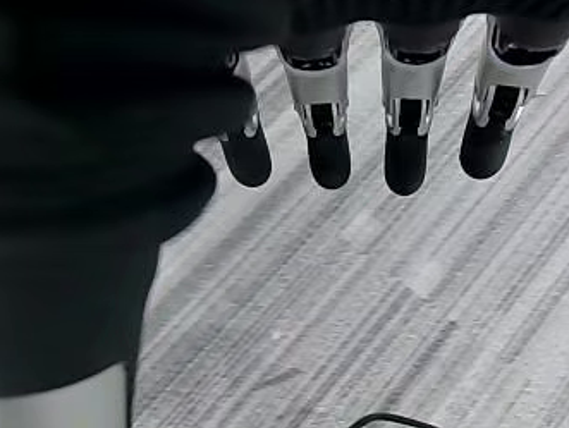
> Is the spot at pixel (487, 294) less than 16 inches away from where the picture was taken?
No
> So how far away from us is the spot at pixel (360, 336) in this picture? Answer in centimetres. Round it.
61
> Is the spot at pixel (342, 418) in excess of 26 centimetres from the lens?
Yes
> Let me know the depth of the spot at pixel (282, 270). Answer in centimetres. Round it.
66
